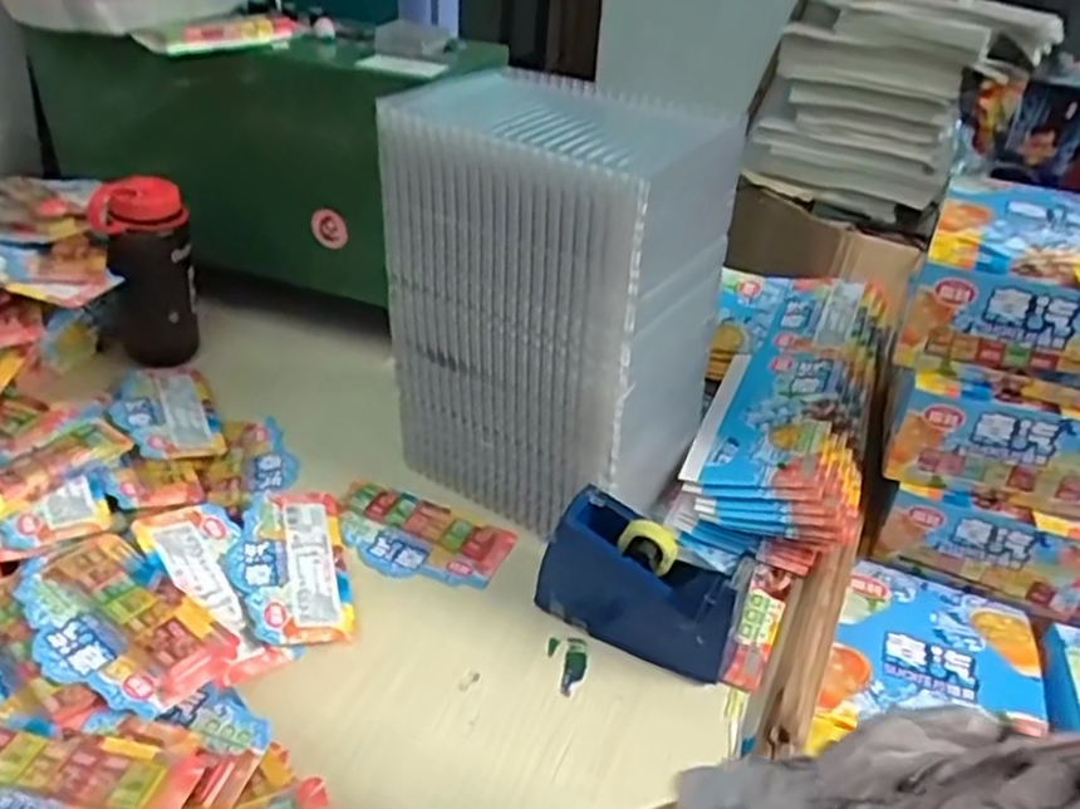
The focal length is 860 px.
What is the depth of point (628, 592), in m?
0.55
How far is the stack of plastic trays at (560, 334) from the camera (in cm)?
63.8
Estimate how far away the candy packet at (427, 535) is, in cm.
65.6
